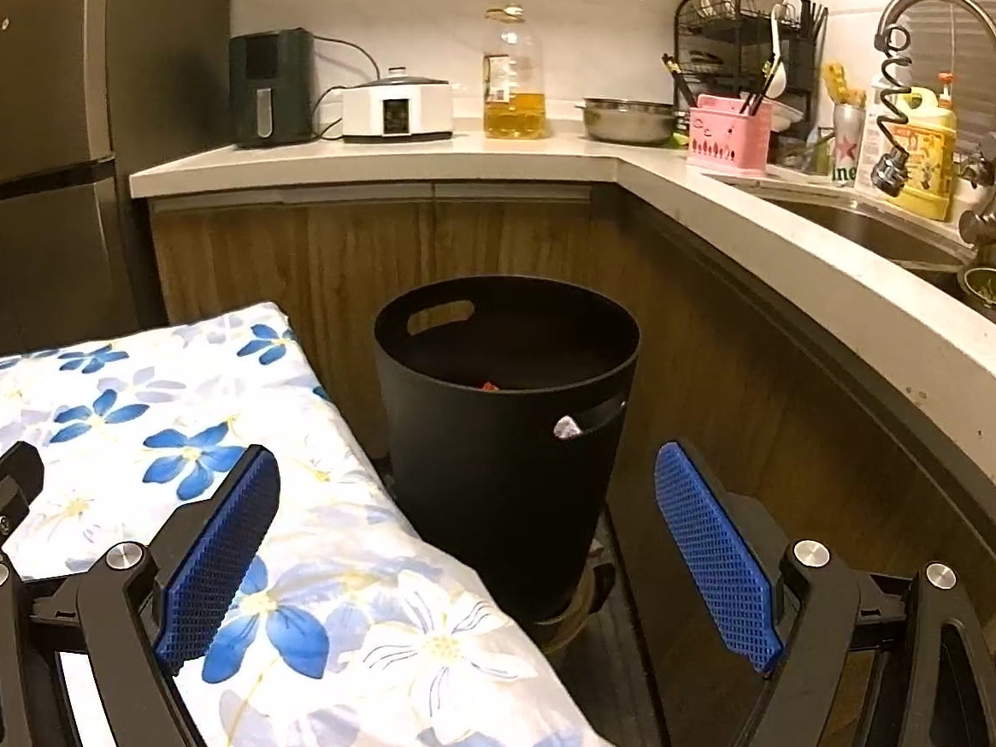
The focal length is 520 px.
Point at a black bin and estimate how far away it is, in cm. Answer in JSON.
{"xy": [505, 425], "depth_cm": 33.9}
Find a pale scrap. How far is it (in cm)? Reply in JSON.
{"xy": [567, 425], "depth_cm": 34.9}
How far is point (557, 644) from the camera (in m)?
0.52
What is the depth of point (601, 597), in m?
0.58
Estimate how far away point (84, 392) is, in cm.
42.2
